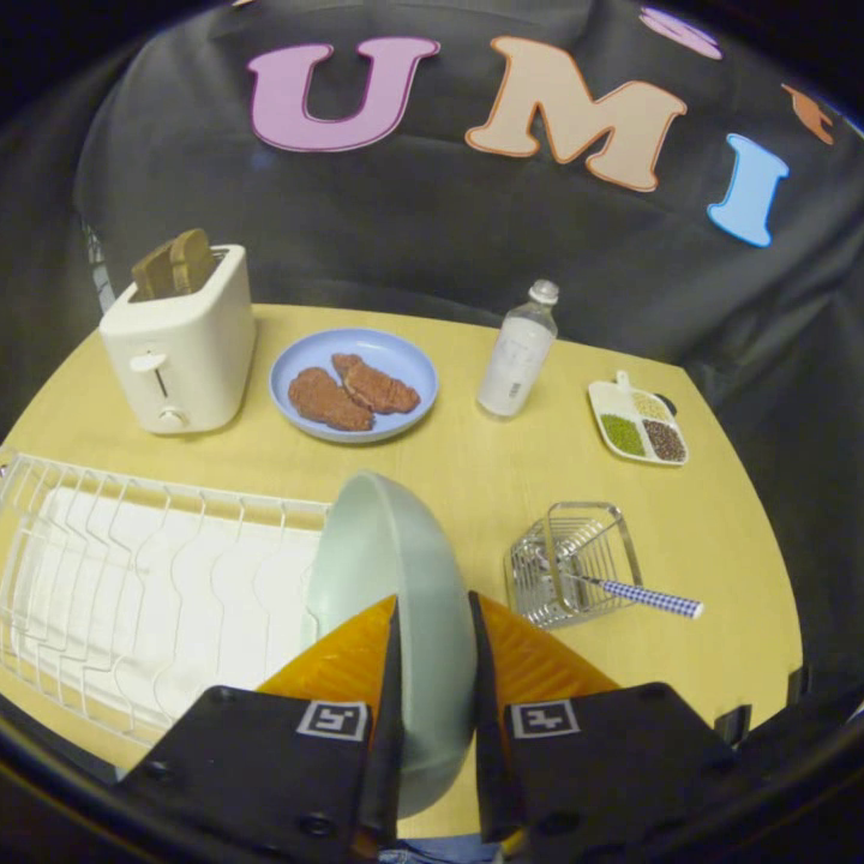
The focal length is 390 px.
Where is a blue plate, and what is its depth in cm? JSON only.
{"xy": [357, 343], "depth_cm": 51.2}
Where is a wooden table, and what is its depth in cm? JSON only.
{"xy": [459, 480], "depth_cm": 41.0}
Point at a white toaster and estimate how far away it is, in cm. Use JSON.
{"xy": [180, 342], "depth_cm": 28.2}
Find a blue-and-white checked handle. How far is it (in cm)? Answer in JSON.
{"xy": [645, 597], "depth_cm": 22.7}
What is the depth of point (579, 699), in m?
0.066
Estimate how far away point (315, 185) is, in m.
0.500
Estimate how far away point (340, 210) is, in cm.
55.1
